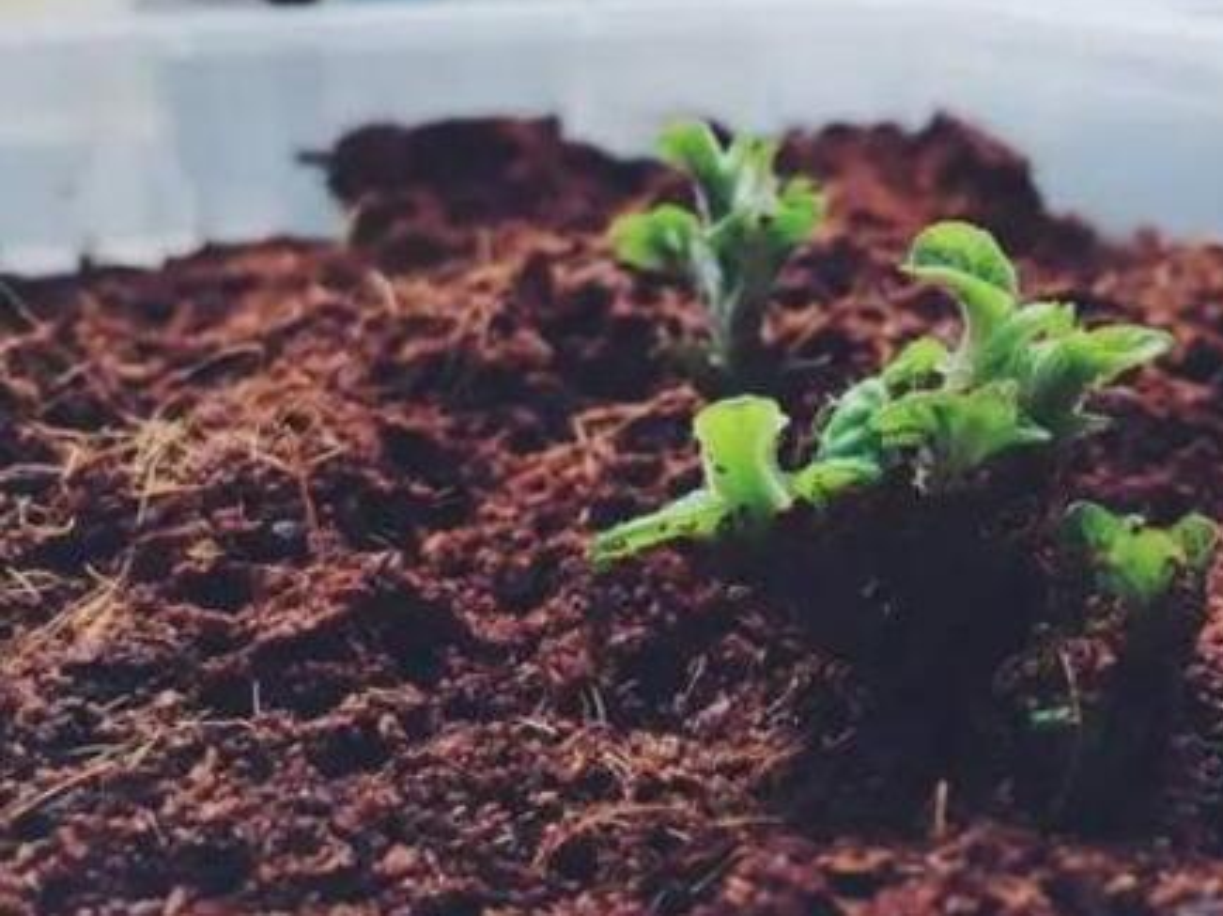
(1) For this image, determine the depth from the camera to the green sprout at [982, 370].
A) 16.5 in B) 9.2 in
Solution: A
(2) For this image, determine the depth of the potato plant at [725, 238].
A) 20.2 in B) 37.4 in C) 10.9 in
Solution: A
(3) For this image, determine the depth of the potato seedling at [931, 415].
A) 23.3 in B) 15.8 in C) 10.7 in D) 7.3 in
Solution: B
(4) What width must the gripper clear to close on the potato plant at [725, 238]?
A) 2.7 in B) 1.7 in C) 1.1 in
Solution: B
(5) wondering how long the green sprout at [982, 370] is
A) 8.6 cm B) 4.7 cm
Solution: B
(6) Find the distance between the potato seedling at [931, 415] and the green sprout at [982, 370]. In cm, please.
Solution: 2.0 cm
